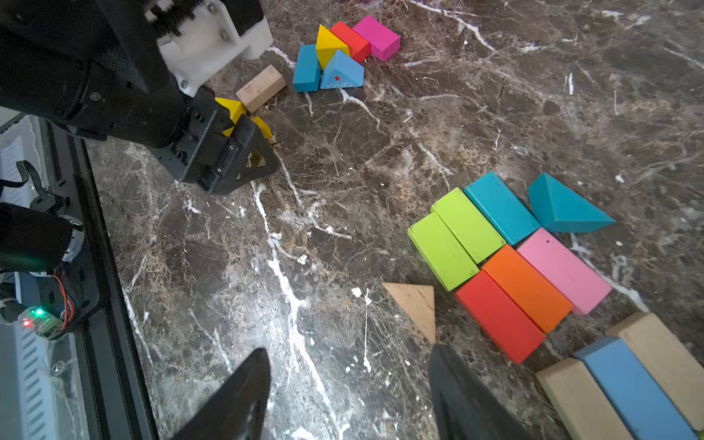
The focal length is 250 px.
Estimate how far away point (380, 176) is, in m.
0.262
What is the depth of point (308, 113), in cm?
30.7
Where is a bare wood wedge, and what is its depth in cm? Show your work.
Position in the image: (415, 309)
Endpoints: (407, 314), (434, 293)
Span in pixels = sqrt((434 - 407)^2 + (314 - 293)^2) = 34 px
True span ≈ 2.6 cm
Distance = focal length * true span / span in pixels = 250 * 2.6 / 34 = 19.1 cm
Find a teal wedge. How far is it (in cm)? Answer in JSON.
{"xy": [564, 208], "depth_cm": 19.2}
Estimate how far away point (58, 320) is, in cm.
26.3
